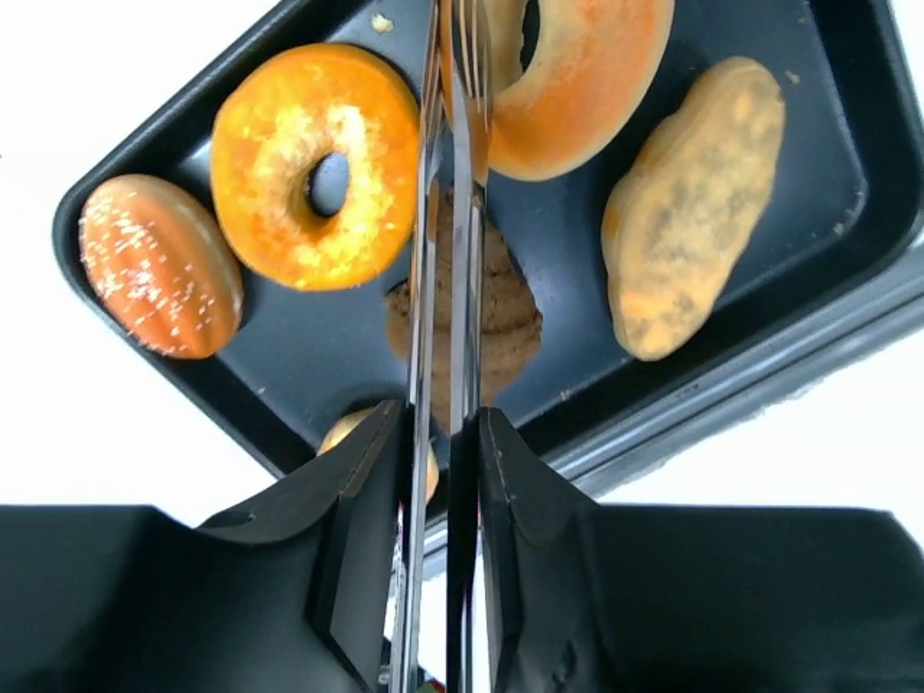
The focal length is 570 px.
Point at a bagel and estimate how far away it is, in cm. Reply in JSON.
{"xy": [319, 100], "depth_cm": 20.7}
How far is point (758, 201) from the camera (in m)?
0.231
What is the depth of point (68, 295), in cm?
27.3
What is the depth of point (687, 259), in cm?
24.2
